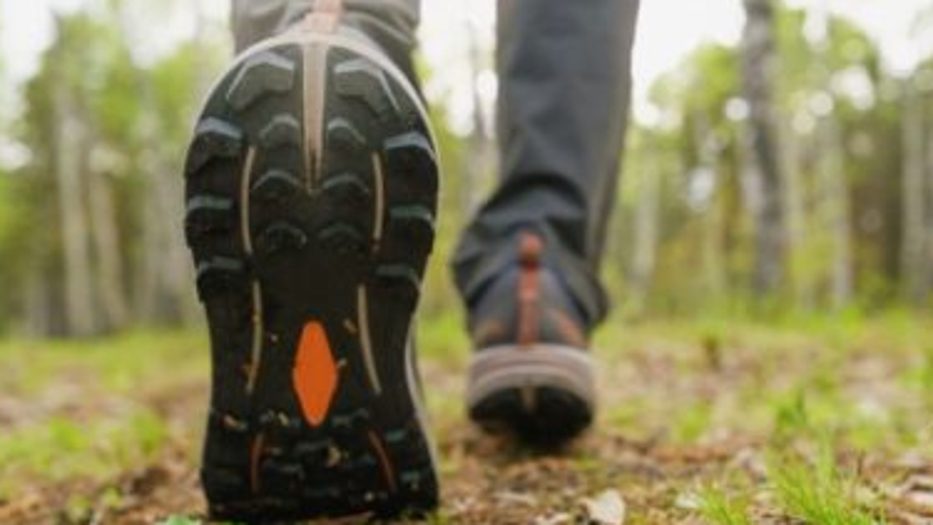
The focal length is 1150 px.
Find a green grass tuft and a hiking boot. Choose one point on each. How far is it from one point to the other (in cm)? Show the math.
Green grass tuft: at (824, 503), depth ≈ 50.9 cm
Hiking boot: at (314, 274), depth ≈ 52.1 cm
Difference across the image ≈ 24.9 cm
Depth difference = 52.1 − 50.9 = 1.2 cm
Distance = √(difference across the image² + depth difference²) = √(24.9² + 1.2²) = 24.9 cm
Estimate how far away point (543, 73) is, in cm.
69.0
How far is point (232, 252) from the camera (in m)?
0.521
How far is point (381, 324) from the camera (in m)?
0.537
